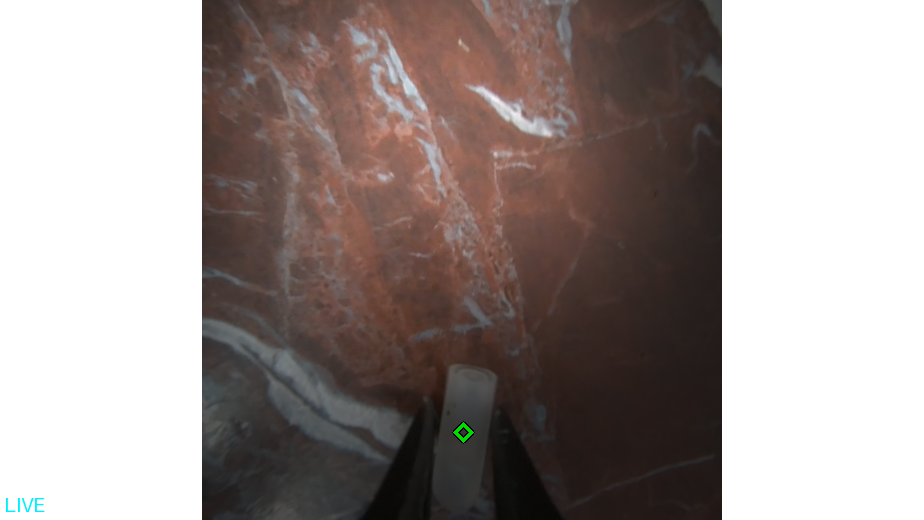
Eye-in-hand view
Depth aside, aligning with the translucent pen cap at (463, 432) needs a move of 1 mm right and 4 mm down.
